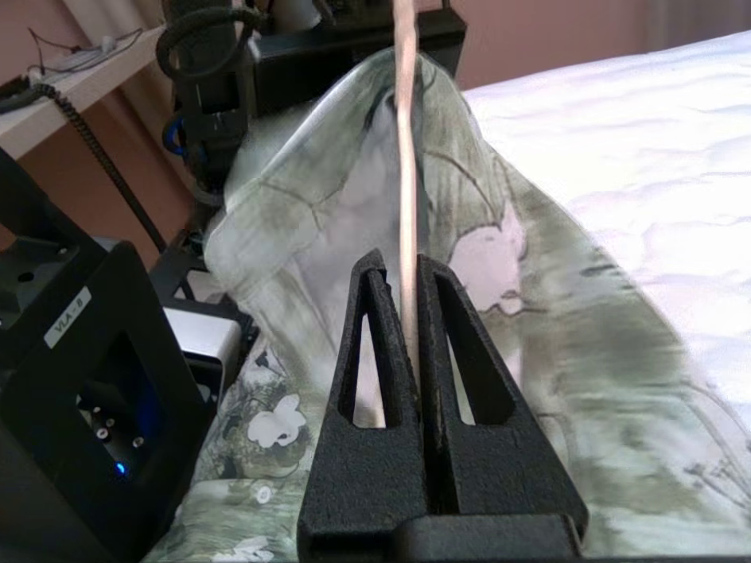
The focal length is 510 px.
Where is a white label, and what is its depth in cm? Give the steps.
Pixel: (81, 300)
Edge pixels: (46, 344), (89, 291)
Size in pixels = sqrt((89 - 46)^2 + (344 - 291)^2) = 68 px
Real size: about 3.7 cm
Distance = focal length * real size / size in pixels = 510 * 3.7 / 68 = 27.8 cm
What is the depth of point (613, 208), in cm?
48.4
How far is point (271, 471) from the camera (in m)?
0.377
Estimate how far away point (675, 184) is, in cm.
47.7
